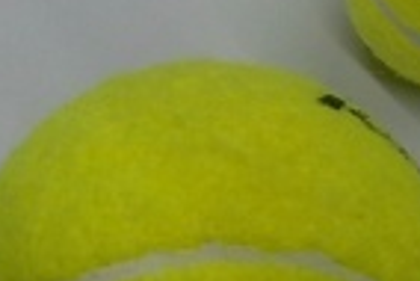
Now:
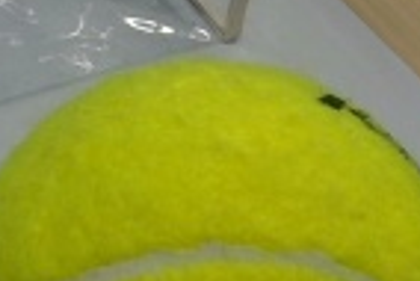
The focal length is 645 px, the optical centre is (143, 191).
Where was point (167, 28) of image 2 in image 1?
out of view
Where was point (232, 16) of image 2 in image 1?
out of view
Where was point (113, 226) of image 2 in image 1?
moved
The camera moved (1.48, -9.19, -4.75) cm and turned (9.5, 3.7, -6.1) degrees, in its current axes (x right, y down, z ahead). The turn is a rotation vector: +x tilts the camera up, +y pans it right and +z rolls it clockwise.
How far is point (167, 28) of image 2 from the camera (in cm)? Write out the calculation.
Same point in image 1: out of view, so can't triangulate
Estimated depth ≈ 37.3 cm
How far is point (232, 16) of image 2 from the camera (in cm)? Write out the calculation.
Same point in image 1: out of view, so can't triangulate
Estimated depth ≈ 36.4 cm
